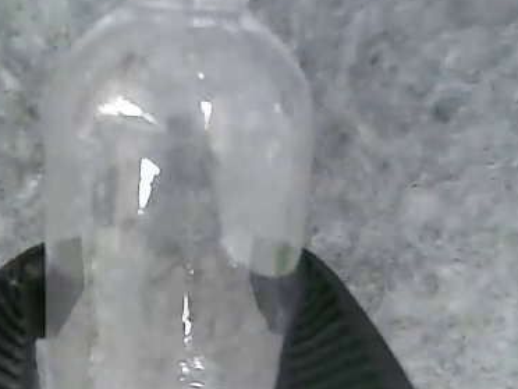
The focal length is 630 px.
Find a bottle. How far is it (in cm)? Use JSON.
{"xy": [177, 108], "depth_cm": 11.9}
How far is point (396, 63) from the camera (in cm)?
13.2
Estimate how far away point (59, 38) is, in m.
0.122
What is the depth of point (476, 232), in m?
0.148
